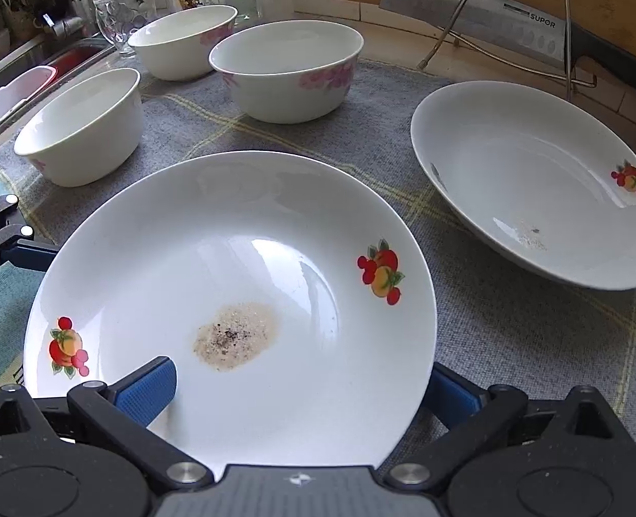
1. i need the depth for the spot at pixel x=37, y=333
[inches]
approx. 5.4 inches
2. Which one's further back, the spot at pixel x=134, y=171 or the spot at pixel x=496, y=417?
the spot at pixel x=134, y=171
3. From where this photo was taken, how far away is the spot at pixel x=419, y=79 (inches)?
approx. 12.1 inches
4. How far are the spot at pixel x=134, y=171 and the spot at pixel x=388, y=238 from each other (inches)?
approx. 7.8 inches
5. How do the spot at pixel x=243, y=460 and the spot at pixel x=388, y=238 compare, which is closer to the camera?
the spot at pixel x=243, y=460
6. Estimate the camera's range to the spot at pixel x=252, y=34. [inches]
approx. 10.7 inches
